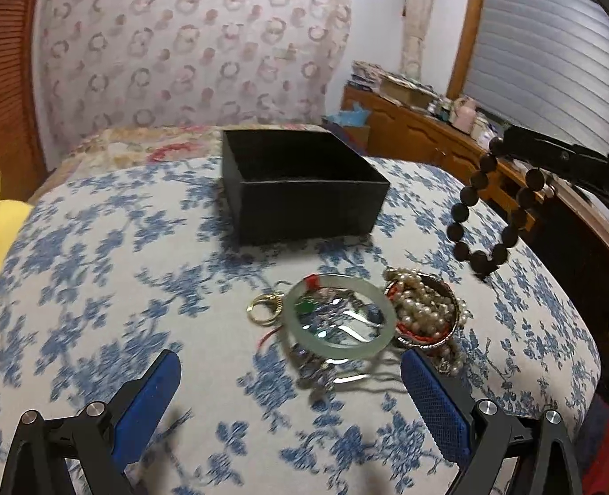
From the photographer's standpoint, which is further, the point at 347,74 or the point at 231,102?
the point at 347,74

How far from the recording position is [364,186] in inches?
8.39

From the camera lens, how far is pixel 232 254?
0.207 meters

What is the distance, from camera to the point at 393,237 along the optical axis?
0.265 meters

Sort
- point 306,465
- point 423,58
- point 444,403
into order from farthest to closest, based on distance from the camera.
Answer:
point 423,58 > point 306,465 > point 444,403

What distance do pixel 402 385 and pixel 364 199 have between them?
14.6 cm

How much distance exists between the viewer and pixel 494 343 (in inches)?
7.17

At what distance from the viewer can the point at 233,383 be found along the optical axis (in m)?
0.132

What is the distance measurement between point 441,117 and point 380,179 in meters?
1.846

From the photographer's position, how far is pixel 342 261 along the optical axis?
0.222 meters

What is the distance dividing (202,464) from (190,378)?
0.049m

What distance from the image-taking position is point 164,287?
0.560ft

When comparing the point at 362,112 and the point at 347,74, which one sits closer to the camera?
the point at 362,112

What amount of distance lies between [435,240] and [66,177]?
44.05 inches

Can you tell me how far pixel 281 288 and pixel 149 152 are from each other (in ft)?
3.618

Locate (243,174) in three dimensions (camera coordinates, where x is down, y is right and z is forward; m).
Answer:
(-0.083, -0.067, 0.292)

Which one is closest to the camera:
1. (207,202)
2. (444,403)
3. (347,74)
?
(444,403)

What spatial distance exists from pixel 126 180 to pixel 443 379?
1.136 feet

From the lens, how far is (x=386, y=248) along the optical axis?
247mm

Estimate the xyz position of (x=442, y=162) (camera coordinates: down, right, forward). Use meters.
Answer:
(-0.503, 0.792, 1.374)

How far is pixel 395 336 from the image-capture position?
17.0 cm

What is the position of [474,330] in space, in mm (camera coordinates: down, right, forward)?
(66, 144, 190)

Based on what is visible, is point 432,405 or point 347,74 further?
point 347,74
